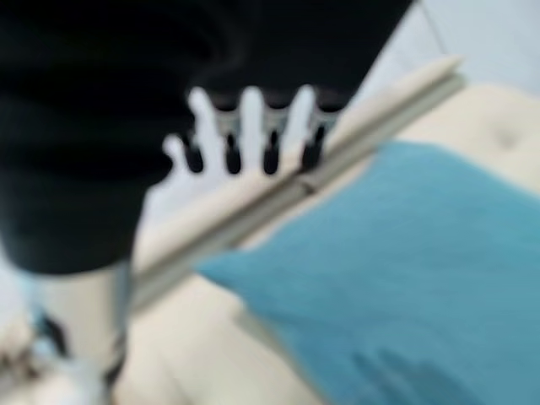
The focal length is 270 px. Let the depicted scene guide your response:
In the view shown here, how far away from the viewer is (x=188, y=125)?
2.47 inches

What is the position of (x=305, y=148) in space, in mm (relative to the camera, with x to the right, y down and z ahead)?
(26, -36, 143)

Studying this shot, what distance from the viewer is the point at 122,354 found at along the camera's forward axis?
0.126m

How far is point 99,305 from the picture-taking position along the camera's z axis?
0.097m

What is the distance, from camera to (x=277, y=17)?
0.191 feet

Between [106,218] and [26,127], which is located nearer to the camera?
[26,127]

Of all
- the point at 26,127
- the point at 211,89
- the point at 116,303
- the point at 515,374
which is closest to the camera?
the point at 26,127

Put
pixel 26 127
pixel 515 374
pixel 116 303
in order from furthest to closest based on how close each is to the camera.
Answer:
1. pixel 515 374
2. pixel 116 303
3. pixel 26 127

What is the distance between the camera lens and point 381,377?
0.614 feet

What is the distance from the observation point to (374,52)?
0.230 ft

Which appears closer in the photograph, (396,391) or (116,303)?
(116,303)

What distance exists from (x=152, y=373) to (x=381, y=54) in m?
0.243

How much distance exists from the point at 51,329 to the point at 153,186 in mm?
72

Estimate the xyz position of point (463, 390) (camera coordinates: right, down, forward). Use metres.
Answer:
(0.136, 0.115, 0.174)

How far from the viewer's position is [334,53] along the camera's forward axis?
0.225ft

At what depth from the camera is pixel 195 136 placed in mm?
130

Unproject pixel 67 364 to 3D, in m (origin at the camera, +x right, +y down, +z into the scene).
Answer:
(-0.080, 0.063, 0.112)

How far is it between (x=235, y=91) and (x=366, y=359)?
0.665 feet

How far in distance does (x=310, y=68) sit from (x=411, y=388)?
21.1 cm

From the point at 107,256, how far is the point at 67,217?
20 mm

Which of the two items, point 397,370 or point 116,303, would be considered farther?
point 397,370

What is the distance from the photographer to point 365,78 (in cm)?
7.8
